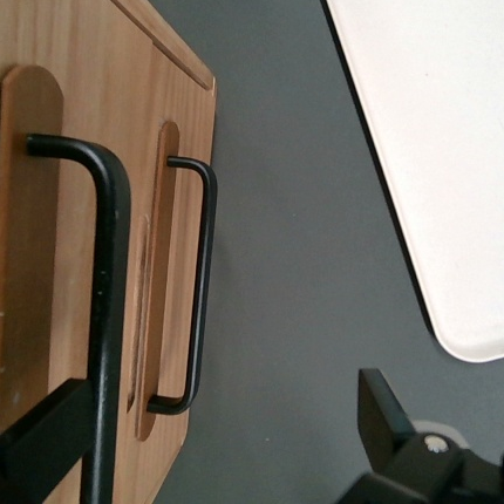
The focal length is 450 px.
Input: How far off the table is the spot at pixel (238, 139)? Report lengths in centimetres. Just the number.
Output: 0.0
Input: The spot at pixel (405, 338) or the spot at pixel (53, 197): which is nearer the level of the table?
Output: spot at pixel (405, 338)
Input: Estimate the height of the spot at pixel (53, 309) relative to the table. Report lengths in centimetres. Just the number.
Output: 25.3
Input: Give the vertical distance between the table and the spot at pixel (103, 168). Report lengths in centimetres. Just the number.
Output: 27.5
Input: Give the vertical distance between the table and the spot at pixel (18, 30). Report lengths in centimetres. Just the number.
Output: 27.7
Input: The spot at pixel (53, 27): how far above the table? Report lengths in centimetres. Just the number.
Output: 25.8
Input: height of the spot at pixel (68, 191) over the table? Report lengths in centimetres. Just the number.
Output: 24.4
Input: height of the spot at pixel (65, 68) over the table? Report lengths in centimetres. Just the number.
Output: 24.9
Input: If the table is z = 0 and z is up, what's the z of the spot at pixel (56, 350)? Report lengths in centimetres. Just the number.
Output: 25.1
